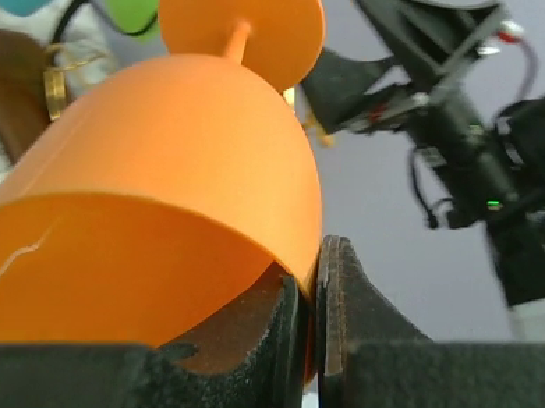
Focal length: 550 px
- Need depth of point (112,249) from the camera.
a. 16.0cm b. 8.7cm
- a
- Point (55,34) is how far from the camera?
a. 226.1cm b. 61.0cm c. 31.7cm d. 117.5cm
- b
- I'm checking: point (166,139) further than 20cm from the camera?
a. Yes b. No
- b
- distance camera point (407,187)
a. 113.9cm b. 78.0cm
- b
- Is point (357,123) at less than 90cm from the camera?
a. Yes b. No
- a
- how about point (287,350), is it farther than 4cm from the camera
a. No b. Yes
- b
